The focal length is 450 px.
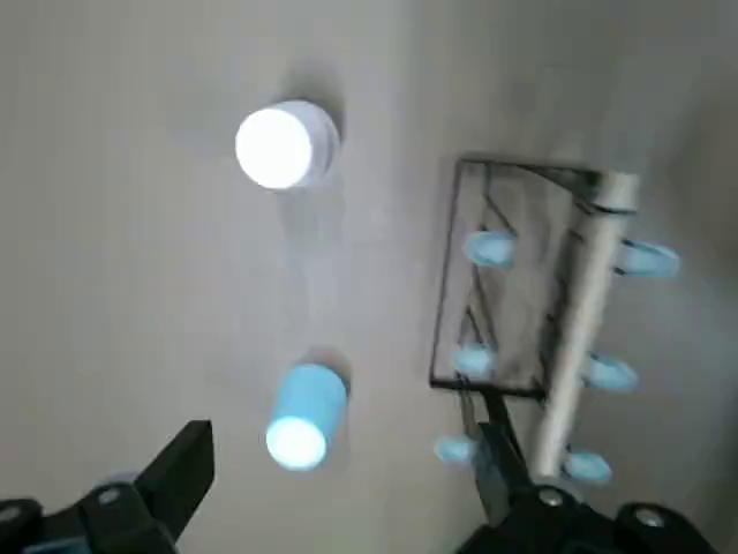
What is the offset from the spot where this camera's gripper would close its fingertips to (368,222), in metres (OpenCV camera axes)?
(0.006, -0.108, 0.263)

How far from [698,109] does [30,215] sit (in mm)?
618

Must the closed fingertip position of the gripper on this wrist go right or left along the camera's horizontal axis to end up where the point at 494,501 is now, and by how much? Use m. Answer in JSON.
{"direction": "right", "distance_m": 0.041}

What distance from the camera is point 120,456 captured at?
1.746 feet

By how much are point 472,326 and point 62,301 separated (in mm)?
428

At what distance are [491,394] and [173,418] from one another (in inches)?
13.99

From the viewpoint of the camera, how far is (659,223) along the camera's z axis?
399 mm

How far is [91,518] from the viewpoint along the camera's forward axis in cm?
8.9

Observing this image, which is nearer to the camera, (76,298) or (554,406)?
(554,406)

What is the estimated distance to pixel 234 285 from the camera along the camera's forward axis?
1.476ft

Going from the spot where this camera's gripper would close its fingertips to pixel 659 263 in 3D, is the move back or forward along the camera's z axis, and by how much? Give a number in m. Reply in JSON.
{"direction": "forward", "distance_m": 0.096}

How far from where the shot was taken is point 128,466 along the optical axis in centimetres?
53.7

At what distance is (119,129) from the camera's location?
16.02 inches

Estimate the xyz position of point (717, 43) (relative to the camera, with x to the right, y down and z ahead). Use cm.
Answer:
(27.3, -18.9, 35.0)

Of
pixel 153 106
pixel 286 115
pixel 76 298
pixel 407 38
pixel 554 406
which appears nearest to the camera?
pixel 554 406

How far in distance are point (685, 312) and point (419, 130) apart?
1.004 ft

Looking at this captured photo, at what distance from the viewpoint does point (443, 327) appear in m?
0.447

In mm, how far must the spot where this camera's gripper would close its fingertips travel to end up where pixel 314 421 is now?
269

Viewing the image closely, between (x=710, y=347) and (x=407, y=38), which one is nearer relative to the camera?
(x=407, y=38)

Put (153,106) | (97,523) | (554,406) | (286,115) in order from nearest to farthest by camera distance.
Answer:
(97,523)
(554,406)
(286,115)
(153,106)

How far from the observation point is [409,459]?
504 mm

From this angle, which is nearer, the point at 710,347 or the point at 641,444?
the point at 710,347

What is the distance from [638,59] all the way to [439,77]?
159 millimetres

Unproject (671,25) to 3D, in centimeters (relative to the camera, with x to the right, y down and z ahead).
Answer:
(23.6, -20.2, 34.9)

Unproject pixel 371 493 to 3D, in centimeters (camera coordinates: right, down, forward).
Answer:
(0.1, 24.6, 52.3)

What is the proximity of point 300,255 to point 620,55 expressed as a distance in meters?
0.322

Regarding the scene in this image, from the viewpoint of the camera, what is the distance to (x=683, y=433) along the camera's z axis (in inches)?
18.31
